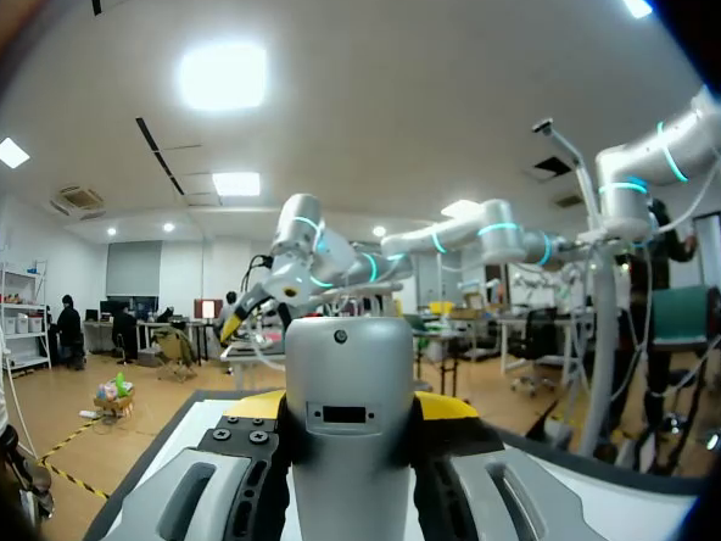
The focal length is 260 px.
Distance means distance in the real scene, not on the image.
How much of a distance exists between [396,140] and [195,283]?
4355 millimetres

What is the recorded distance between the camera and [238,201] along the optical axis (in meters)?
3.51

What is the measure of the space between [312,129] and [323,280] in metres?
2.09

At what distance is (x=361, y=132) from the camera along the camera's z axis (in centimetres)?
225.3

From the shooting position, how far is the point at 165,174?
233.7cm

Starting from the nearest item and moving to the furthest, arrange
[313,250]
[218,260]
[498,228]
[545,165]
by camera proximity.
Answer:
[313,250]
[498,228]
[545,165]
[218,260]

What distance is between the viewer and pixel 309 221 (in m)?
0.55

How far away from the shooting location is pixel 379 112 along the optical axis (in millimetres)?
1968

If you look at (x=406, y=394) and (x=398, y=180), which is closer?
(x=406, y=394)

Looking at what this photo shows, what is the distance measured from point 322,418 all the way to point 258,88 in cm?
211.0

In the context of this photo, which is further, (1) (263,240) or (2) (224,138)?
(1) (263,240)

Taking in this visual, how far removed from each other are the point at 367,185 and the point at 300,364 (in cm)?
353.5

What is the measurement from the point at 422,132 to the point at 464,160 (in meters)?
0.76

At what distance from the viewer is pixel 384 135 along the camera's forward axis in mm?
2315

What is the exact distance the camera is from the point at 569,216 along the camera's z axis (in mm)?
3731

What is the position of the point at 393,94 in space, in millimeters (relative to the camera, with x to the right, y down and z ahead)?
(275, -1431, 1728)

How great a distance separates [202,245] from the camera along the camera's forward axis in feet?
14.76

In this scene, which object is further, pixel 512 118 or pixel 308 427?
pixel 512 118

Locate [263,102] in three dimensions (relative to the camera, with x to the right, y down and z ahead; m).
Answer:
(-0.785, -1.396, 1.696)

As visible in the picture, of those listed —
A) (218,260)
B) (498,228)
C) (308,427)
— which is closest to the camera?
(308,427)

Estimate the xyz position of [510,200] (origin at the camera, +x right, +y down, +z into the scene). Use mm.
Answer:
(2498, -1192, 3668)

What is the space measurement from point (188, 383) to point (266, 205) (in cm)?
289.9

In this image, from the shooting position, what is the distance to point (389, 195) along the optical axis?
3.72 metres
